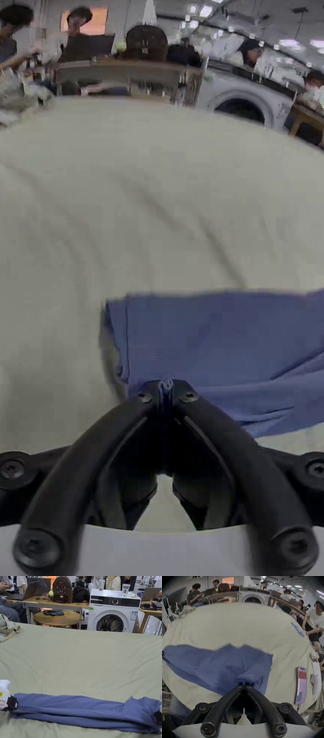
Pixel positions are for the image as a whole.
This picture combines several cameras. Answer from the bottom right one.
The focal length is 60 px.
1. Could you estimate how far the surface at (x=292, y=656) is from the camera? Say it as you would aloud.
twenty-two centimetres
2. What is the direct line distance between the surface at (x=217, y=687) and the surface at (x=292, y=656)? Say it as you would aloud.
thirty-two centimetres
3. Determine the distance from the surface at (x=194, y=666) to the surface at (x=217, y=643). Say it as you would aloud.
twelve centimetres
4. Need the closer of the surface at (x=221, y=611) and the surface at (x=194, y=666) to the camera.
the surface at (x=194, y=666)
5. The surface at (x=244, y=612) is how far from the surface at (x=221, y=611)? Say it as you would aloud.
twenty-one centimetres
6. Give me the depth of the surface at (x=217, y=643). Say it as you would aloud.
twenty-three centimetres
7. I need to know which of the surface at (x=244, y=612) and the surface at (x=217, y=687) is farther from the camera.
the surface at (x=244, y=612)
